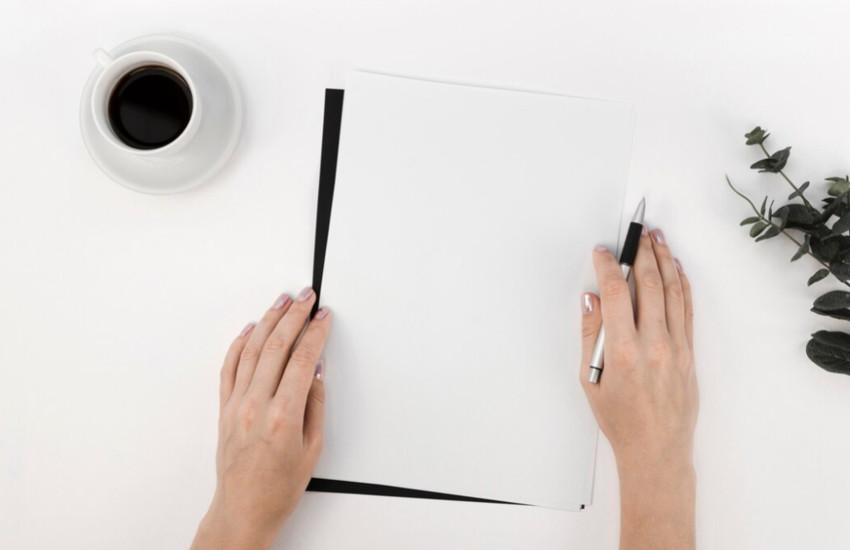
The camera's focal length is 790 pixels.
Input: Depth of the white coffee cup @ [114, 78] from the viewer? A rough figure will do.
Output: 54 centimetres
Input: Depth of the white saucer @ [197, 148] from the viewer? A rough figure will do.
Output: 57 centimetres
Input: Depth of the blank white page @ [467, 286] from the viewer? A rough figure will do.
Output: 60 centimetres
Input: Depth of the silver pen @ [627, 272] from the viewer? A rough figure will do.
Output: 59 centimetres
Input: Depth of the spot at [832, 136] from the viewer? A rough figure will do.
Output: 60 centimetres
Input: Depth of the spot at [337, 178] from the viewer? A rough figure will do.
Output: 60 centimetres
